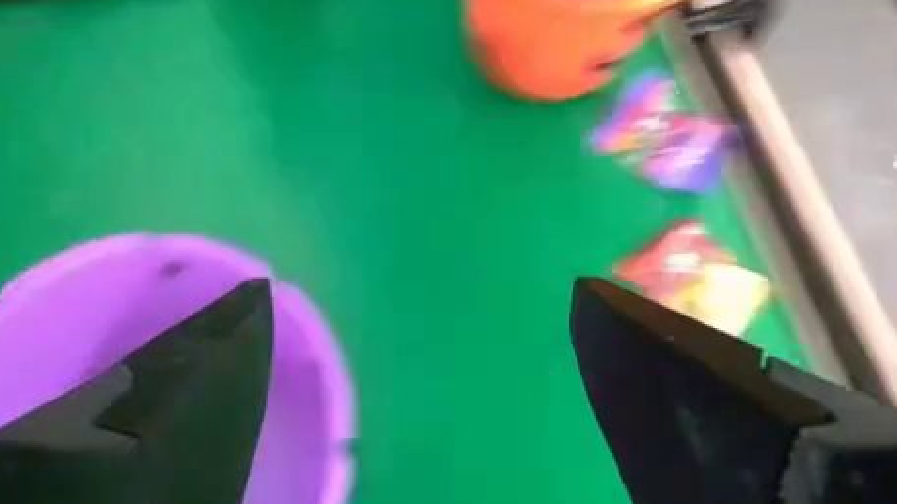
Q1. If this photo were flipped top-to-bottom, on which side would the purple packet at [684, 163] appear, right or left?
A1. Right

Q2. If the goal is to get the purple bucket at [102, 295] nearer the photo's vertical midline, should I tap its right or left side?
A2. Left

Q3. If the robot shifts sideways to the camera's right, does it go away from or toward the purple packet at [684, 163]?
A3. Toward

